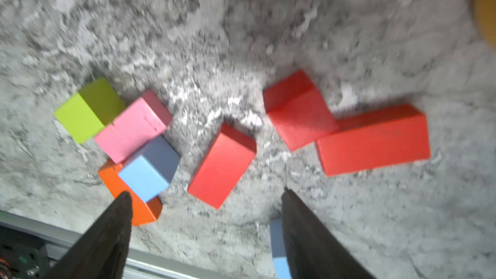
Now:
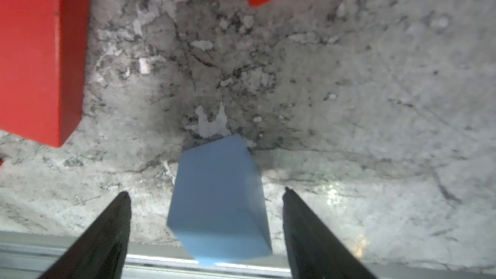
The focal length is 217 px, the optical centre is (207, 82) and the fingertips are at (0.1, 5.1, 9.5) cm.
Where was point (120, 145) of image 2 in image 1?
[235, 210]
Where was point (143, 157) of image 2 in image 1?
[246, 218]
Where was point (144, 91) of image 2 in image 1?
[260, 187]
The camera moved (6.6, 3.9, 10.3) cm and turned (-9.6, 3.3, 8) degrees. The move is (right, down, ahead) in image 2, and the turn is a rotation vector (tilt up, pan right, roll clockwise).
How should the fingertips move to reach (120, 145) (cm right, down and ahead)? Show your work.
Match in image 1: (235, 210)
Lens distortion: small
With the camera's turn undone = (235, 210) rotated by (9.6, -3.3, -8) degrees = (234, 161)
Shift in x = 234 - 120 = 114 px
Pixels from centre = 234 - 207 = 27 px
Depth = (focal length × move right - pixels from centre × move ahead) / shift = (217 × 6.6 - 27 × 10.3) / 114 = (1432.2 - 278.1) / 114 = 1154.1 / 114 = 10.1 cm
Right of the camera = (x - centre x) × depth / focal length = (120 - 207) × 10.1 / 217 = -4.0 cm
Down from the camera = (y - centre y) × depth / focal length = (145 - 82) × 10.1 / 217 = 2.9 cm
From the fingertips = (right, down, depth) - fingertips = (-4.0, 2.9, 10.1) - (0.1, 5.1, 9.5) = (-4.1, -2.2, 0.6) cm
If I closed now, would that point be between the fingertips? no
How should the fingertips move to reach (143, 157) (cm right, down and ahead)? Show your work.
Match in image 1: (246, 218)
Lens distortion: small
With the camera's turn undone = (246, 218) rotated by (9.6, -3.3, -8) degrees = (245, 166)
Shift in x = 245 - 143 = 102 px
Pixels from centre = 245 - 207 = 38 px
Depth = (focal length × move right - pixels from centre × move ahead) / shift = (217 × 6.6 - 38 × 10.3) / 102 = (1432.2 - 391.4) / 102 = 1040.8 / 102 = 10.2 cm
Right of the camera ≈ -3.0 cm
Down from the camera ≈ 3.3 cm
From the fingertips = (right, down, depth) - fingertips = (-3.0, 3.3, 10.2) - (0.1, 5.1, 9.5) = (-3.1, -1.8, 0.7) cm
If I closed now, would that point be between the fingertips? maybe
